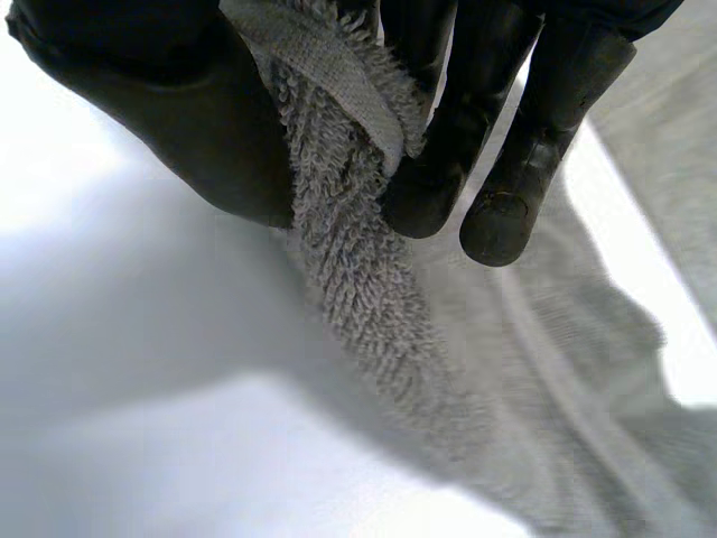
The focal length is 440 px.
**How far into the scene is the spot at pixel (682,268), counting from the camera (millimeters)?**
~566 millimeters

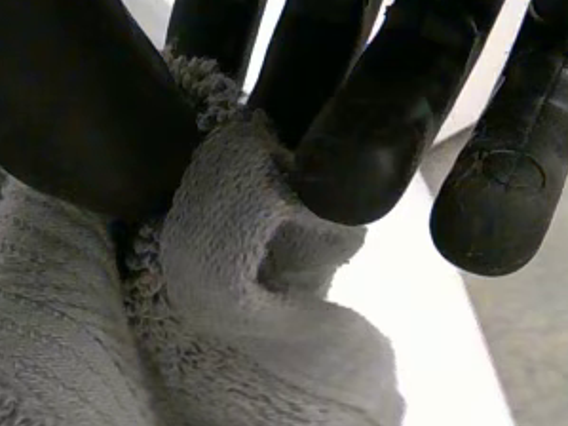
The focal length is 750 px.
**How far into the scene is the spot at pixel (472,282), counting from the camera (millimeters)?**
~760 millimeters

